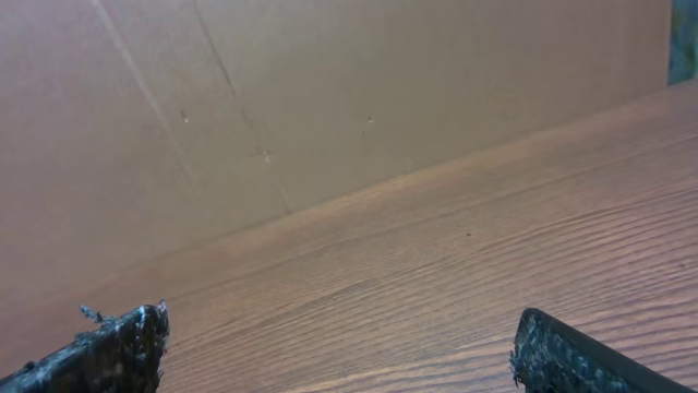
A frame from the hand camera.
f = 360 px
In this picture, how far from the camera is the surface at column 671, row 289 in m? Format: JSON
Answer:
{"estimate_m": 0.27}
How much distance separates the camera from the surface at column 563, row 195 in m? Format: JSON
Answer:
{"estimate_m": 0.42}
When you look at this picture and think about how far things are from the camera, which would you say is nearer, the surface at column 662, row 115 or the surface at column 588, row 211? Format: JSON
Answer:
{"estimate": "surface at column 588, row 211"}
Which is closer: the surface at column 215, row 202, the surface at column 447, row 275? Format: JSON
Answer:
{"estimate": "surface at column 447, row 275"}
